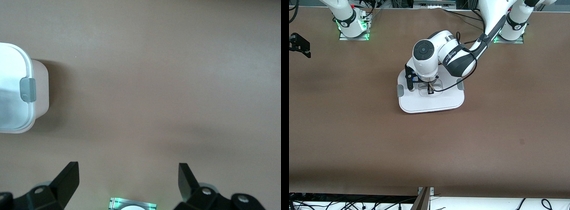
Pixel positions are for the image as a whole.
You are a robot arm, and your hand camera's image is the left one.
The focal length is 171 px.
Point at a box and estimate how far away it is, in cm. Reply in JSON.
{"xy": [17, 87], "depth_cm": 44.6}
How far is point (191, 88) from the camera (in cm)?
60.4
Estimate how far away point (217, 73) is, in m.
0.59
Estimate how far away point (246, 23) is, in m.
0.56
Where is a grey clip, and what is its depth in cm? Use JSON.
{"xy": [27, 90], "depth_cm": 44.8}
